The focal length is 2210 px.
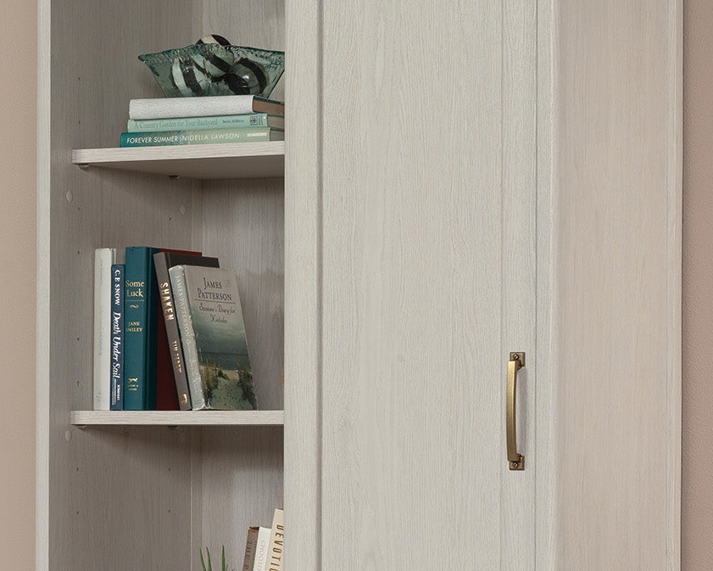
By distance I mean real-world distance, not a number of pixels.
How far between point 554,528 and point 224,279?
78cm

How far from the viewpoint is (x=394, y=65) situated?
320 cm

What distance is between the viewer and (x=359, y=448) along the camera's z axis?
318 cm

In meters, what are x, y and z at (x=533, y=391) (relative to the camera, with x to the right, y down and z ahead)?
(0.25, 0.15, 3.07)

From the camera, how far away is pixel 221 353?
3475 millimetres

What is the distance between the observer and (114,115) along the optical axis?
3.56 metres

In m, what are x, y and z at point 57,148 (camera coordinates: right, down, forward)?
(-0.46, -0.21, 3.40)

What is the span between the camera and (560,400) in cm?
306

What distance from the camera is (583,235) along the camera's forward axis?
3140 millimetres

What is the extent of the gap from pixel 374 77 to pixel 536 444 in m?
0.58

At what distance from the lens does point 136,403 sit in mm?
3406

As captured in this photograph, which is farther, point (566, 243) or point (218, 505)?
point (218, 505)

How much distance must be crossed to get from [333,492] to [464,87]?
0.61 meters

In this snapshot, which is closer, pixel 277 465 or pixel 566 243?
pixel 566 243

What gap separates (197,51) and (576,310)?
76 centimetres

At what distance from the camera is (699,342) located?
3.38 metres

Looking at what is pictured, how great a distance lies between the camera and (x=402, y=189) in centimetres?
318

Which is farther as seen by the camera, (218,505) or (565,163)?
(218,505)

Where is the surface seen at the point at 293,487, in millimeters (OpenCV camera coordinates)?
(-91, 293, 3196)

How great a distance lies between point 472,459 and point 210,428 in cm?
73

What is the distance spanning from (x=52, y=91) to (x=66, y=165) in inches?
4.5
